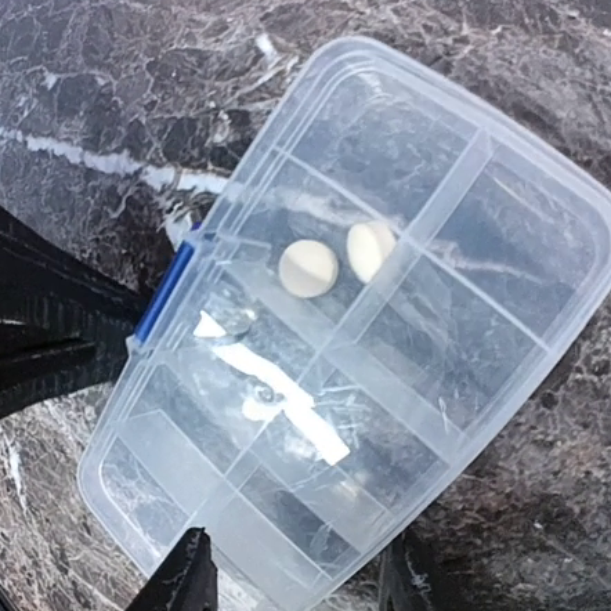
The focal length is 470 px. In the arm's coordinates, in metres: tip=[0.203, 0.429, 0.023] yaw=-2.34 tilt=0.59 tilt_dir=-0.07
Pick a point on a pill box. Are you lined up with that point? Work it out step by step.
Pill box: at (286, 425)
Spot straight below the gripper: (320, 525)
Offset right in the image ≈ -0.009 m
Offset up in the image ≈ 0.025 m
Image right, in the arm's axes = (cos(yaw), sin(yaw)) = (cos(-2.34), sin(-2.34)) = (-0.696, -0.718)
Image up, in the arm's axes = (-sin(yaw), cos(yaw)) = (0.718, -0.696)
Move = offset right × image right + offset up × image up = -0.009 × (-0.696, -0.718) + 0.025 × (0.718, -0.696) = (0.024, -0.011) m
Goal = tip + move = (0.203, 0.429) + (0.024, -0.011) = (0.227, 0.418) m
Length of the move = √(0.024² + (-0.011)²) = 0.026 m
Lined up (within 0.02 m)? 0.026 ≥ 0.02, so no
